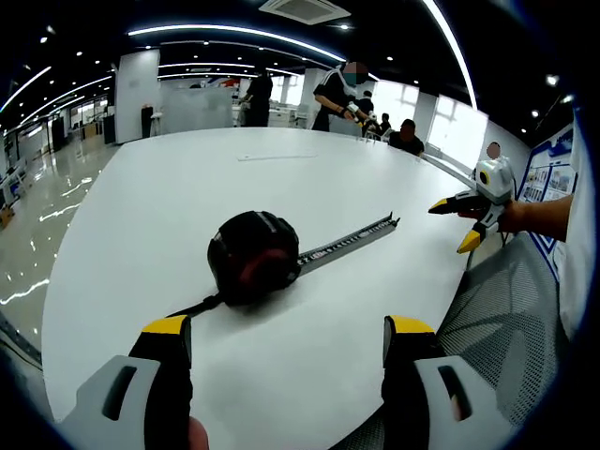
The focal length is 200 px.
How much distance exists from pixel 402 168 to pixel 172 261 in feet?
3.36

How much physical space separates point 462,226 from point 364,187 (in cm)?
34.8

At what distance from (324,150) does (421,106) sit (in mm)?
5637

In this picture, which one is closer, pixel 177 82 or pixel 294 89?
pixel 177 82

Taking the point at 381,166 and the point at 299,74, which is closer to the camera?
the point at 381,166

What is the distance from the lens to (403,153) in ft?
4.74

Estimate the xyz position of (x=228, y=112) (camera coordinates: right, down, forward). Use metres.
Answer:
(-0.413, -0.691, 0.996)

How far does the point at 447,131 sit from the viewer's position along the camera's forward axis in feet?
12.25

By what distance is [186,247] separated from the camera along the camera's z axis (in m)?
0.23

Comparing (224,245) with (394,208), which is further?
(394,208)

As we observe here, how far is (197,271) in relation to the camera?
206mm

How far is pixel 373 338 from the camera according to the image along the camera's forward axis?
0.17m

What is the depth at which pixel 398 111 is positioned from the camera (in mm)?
4608

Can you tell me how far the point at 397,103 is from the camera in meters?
4.53

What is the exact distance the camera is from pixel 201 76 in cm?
428.8

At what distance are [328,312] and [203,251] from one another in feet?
0.55

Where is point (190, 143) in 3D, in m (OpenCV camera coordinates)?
(-0.411, -0.325, 0.639)
